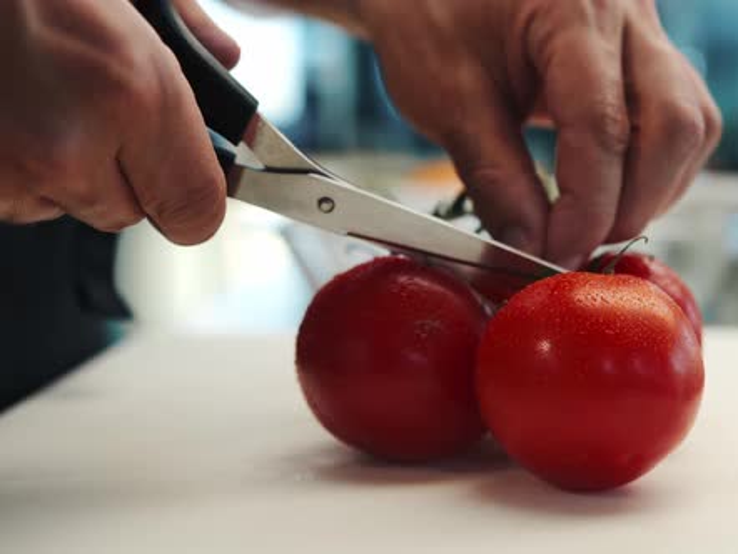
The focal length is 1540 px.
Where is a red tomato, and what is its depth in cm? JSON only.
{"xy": [590, 379], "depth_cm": 46.9}
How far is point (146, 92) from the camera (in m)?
0.43
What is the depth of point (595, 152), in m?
0.55
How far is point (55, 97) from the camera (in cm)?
41.7
